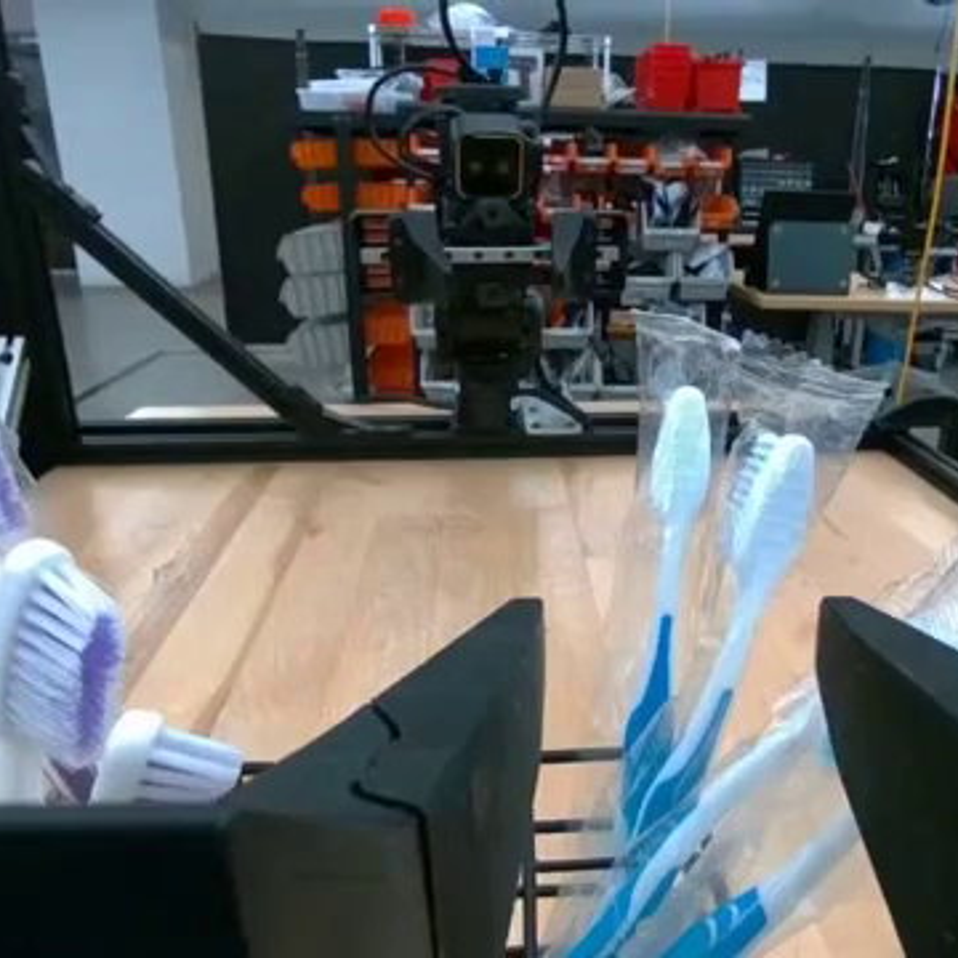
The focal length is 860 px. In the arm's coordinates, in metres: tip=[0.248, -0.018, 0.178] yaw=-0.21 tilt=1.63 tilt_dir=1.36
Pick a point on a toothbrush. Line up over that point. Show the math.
Toothbrush: pixel (51, 650)
Spot straight below the gripper: below the image
Error right in the image ≈ -0.082 m
Error up in the image ≈ 0.001 m
Image right, in the arm's axes = (cos(yaw), sin(yaw)) = (cos(-0.21), sin(-0.21)) = (0.978, -0.208)
Image up, in the arm's axes = (-sin(yaw), cos(yaw)) = (0.208, 0.978)
Move = error right × image right + error up × image up = -0.082 × (0.978, -0.208) + 0.001 × (0.208, 0.978) = (-0.080, 0.018) m
Goal = tip + move = (0.248, -0.018) + (-0.080, 0.018) = (0.168, 0.000) m
Length of the move = √((-0.080)² + 0.018²) = 0.082 m
Lined up before the move (within 0.02 m)? 0.082 ≥ 0.02, so no
